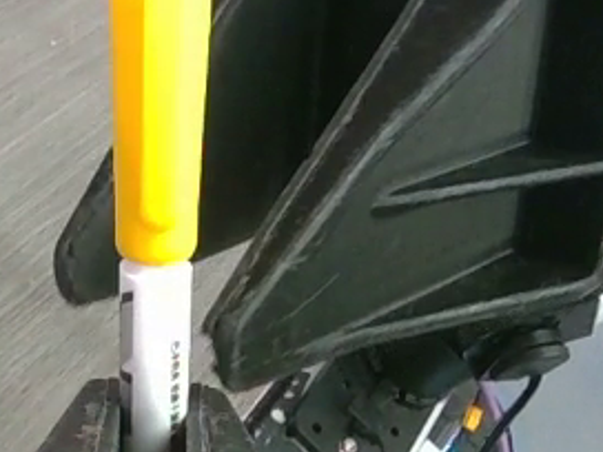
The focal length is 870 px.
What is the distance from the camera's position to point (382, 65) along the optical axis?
14.0cm

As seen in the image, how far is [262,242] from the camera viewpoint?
0.134 meters

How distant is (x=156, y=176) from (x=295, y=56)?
3.28 inches

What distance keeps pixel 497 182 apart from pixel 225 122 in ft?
0.171

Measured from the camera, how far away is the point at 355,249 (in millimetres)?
138

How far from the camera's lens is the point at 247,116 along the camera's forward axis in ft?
0.577

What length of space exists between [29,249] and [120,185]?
0.362m

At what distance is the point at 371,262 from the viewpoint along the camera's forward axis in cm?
14.2

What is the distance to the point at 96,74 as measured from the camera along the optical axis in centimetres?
54.2

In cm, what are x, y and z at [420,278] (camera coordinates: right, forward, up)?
(2.0, 15.5, -0.9)

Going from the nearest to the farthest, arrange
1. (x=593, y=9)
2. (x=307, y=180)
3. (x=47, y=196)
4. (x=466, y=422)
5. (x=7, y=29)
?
(x=307, y=180) < (x=593, y=9) < (x=47, y=196) < (x=7, y=29) < (x=466, y=422)

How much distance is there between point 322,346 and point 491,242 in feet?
0.155

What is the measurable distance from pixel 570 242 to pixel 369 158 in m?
0.055

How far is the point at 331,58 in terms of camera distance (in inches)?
7.52

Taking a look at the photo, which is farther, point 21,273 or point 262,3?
point 21,273

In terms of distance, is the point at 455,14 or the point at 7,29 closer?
the point at 455,14

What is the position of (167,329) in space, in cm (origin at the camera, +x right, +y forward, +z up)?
(-1.8, 11.7, -1.4)

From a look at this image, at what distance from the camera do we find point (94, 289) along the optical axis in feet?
0.503

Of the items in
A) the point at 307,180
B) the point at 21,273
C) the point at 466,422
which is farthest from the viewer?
the point at 466,422

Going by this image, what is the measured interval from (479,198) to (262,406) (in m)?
0.346

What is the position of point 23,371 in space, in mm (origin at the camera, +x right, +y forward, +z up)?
(-137, 412, -71)

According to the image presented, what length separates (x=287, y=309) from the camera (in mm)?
130

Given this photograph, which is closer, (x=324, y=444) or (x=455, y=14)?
(x=455, y=14)
